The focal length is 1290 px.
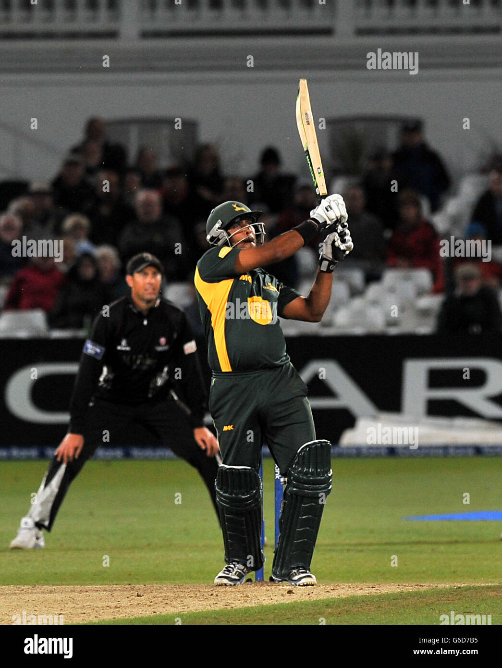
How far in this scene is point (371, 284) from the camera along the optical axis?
1593cm

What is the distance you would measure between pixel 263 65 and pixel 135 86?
82.4 inches

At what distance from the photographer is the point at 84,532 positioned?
10.0 metres

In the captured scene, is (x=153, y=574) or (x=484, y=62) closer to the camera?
(x=153, y=574)

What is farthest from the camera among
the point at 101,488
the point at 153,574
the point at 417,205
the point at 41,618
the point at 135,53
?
the point at 135,53

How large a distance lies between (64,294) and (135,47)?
23.6 feet

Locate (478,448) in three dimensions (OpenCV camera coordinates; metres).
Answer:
(2.48, 1.24, 14.10)

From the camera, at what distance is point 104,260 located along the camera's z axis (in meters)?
14.7

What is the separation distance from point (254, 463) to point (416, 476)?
20.2 ft

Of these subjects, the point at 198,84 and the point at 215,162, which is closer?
the point at 215,162

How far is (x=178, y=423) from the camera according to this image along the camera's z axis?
9.23 meters

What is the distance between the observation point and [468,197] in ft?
60.3

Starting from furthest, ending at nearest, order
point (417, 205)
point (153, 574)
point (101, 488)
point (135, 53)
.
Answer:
1. point (135, 53)
2. point (417, 205)
3. point (101, 488)
4. point (153, 574)

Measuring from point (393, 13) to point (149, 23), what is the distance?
152 inches

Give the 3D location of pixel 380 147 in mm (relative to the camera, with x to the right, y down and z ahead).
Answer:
(1916, -2749, 19125)

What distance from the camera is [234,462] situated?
22.9ft

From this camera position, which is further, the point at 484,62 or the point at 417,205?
the point at 484,62

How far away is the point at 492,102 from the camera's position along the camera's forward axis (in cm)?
2073

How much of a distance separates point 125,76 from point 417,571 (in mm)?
14130

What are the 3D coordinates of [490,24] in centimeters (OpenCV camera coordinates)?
(384, -495, 2072)

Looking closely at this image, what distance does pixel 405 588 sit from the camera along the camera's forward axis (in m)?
7.29

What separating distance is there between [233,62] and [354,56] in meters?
1.92
